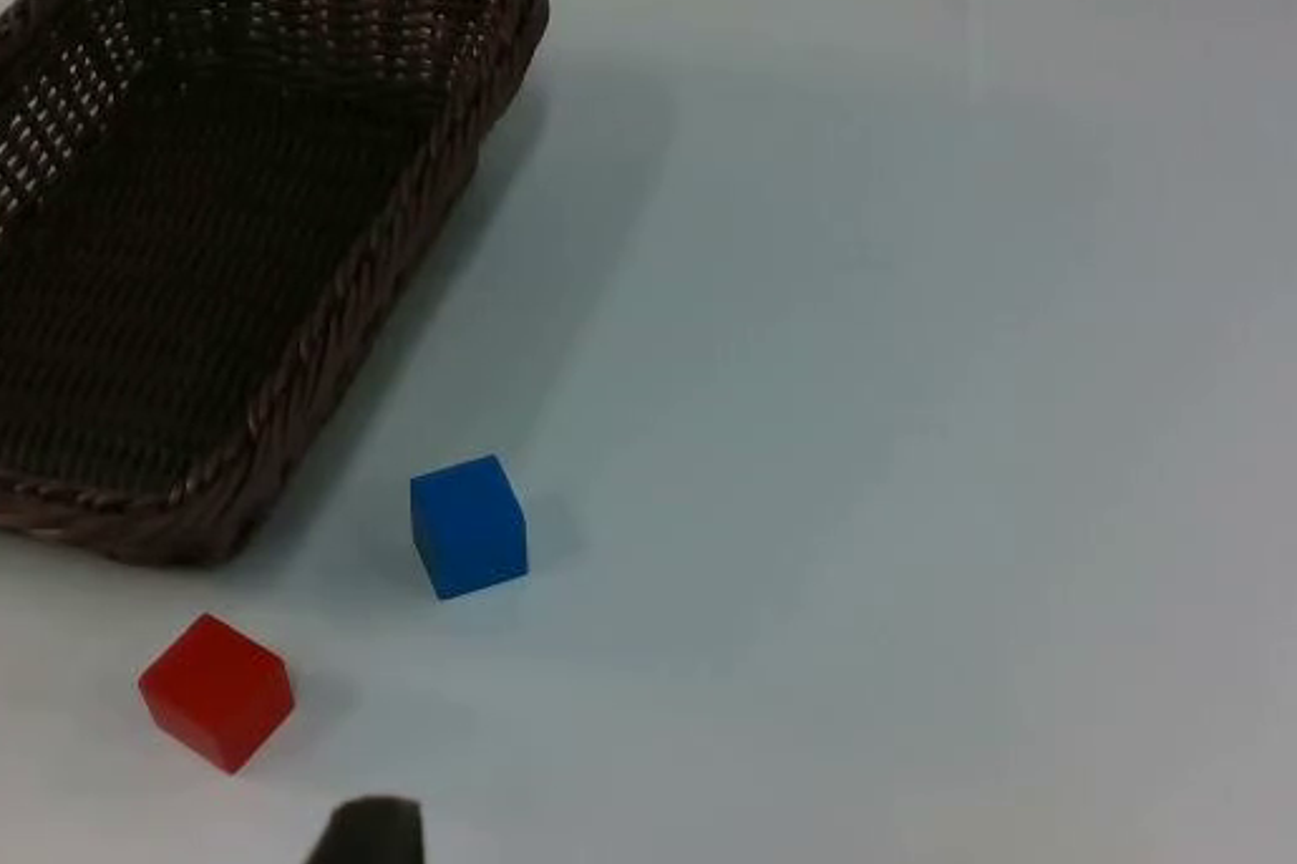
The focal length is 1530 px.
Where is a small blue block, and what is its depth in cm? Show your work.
Pixel: (469, 522)
Opposite edges: (450, 468), (487, 588)
Size in the image = sqrt((487 - 450)^2 + (588 - 468)^2) = 126 px
True size ≈ 4.0 cm
Distance = focal length * true size / size in the image = 1530 * 4.0 / 126 = 48.6 cm
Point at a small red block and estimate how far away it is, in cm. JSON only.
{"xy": [220, 691], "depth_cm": 43.1}
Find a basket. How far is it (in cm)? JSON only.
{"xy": [112, 240], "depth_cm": 58.2}
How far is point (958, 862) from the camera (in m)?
0.417
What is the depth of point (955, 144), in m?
0.615
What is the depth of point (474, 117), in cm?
54.3
